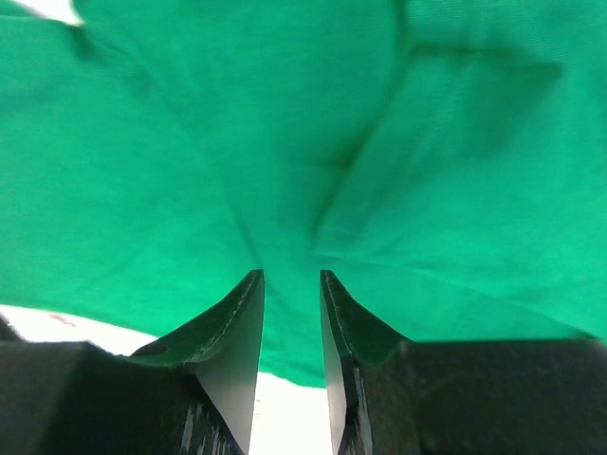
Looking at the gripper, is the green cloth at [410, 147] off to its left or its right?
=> Right, no doubt.
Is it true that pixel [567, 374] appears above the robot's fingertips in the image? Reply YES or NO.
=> NO.
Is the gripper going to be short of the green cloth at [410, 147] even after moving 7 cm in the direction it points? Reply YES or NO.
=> NO
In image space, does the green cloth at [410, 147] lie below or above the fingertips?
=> The green cloth at [410, 147] appears above the fingertips in the camera image.
